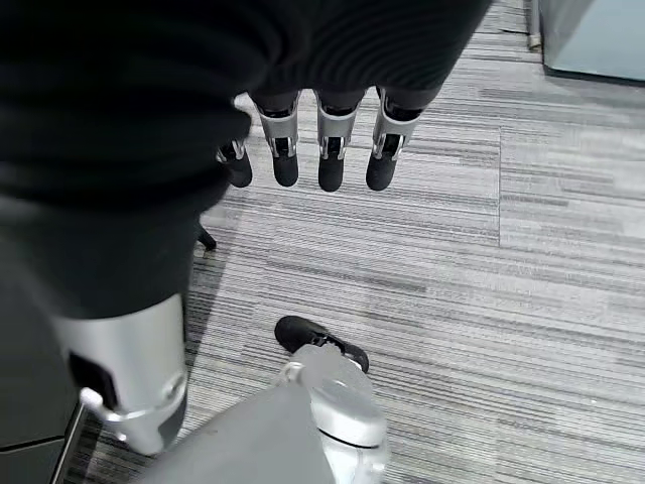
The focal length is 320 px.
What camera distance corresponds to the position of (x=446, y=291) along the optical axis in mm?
604

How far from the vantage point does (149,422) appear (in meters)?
0.087

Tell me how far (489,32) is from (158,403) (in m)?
1.117

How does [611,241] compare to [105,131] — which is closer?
[105,131]

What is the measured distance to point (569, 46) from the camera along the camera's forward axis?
687mm

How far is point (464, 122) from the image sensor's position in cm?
74.7

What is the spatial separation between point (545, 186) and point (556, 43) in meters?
0.342

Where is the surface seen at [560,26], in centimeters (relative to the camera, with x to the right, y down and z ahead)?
(56.1, -51.0, 70.4)

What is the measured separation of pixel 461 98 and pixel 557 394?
65.9 cm

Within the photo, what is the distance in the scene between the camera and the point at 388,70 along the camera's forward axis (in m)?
0.076

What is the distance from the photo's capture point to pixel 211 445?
13.5 cm

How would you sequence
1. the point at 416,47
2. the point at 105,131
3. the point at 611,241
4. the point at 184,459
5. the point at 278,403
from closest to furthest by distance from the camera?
the point at 105,131 < the point at 416,47 < the point at 184,459 < the point at 278,403 < the point at 611,241

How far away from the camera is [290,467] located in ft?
0.505

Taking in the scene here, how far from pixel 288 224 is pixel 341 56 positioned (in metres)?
0.619

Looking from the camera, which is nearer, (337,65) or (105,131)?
(105,131)

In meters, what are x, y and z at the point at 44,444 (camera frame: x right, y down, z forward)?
(-0.306, 0.218, 0.368)

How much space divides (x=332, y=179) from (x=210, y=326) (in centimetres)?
50.9

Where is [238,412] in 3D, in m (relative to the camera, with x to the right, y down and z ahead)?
(-0.036, 0.081, 0.165)

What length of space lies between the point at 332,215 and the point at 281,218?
0.110 m

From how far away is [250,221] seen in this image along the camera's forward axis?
700 mm

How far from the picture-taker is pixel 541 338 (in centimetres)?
55.7

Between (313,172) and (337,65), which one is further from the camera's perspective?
(313,172)

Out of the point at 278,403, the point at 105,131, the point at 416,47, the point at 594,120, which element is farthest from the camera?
the point at 594,120
